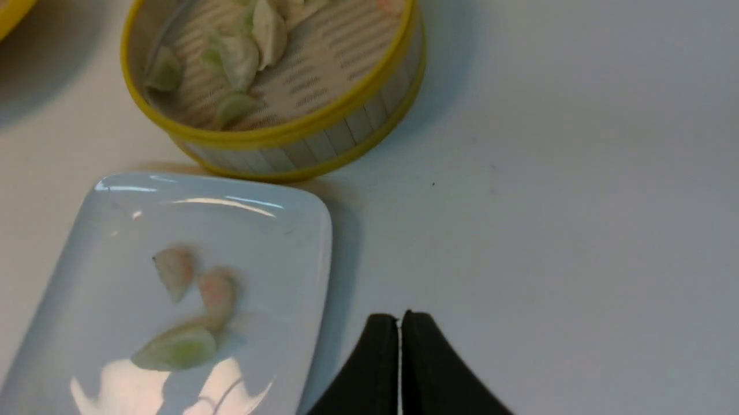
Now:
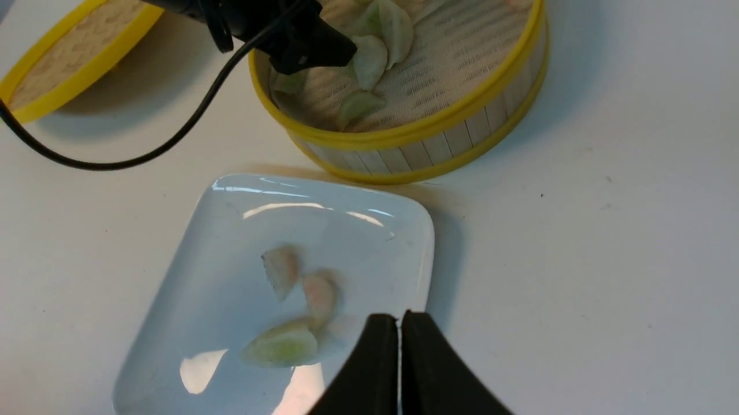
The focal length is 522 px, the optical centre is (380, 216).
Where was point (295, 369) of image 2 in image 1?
[196, 369]
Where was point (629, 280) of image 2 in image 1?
[510, 263]
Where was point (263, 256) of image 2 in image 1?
[155, 257]
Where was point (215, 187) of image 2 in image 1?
[98, 187]
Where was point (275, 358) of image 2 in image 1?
[172, 360]
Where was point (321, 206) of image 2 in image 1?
[215, 203]
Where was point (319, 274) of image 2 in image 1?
[216, 272]
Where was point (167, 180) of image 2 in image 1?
[46, 185]
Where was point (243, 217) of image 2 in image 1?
[132, 217]
